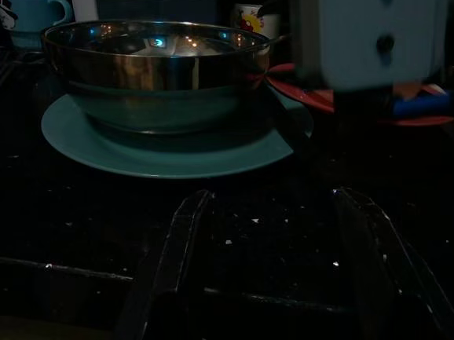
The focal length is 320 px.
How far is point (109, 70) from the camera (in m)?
0.195
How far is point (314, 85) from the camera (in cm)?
10.7
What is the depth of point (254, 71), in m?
0.224
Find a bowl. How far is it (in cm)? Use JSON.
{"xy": [140, 77], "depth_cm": 19.5}
